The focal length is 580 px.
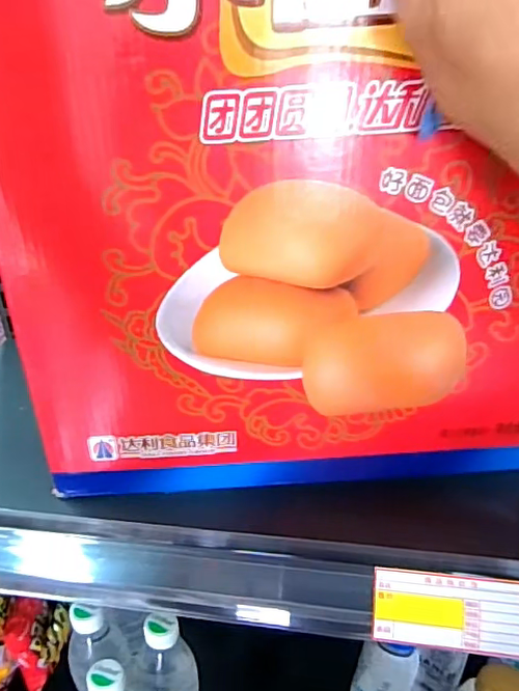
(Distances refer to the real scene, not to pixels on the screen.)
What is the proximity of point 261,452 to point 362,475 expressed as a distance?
0.074 meters

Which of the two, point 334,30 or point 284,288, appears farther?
point 284,288

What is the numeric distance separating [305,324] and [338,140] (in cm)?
8.8

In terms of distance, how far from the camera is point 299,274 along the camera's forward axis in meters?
0.304

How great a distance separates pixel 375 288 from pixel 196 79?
0.423ft

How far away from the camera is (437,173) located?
11.61 inches

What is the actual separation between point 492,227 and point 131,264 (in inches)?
6.98

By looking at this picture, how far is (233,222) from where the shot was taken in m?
0.290

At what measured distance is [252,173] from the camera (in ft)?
0.928

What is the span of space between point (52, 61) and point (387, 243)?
0.186 m

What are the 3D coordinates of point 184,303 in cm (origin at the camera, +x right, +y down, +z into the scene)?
(-3.9, -2.0, 30.4)

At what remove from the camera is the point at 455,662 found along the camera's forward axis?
1.880 ft

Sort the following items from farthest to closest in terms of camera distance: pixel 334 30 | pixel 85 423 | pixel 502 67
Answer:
pixel 85 423 > pixel 334 30 > pixel 502 67

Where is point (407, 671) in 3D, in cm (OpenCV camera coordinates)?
(14.1, 31.1, 53.0)

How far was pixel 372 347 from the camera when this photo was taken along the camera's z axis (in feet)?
1.082

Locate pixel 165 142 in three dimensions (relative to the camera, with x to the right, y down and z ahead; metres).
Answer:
(-0.043, -0.088, 0.273)

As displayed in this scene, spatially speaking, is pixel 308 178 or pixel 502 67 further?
pixel 308 178

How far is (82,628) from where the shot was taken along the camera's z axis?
19.58 inches

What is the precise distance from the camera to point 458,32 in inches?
9.02

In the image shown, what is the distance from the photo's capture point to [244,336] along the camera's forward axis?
1.042 ft

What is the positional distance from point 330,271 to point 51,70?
169mm

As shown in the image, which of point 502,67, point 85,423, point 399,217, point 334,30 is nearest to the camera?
point 502,67

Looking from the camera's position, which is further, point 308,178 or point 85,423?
point 85,423
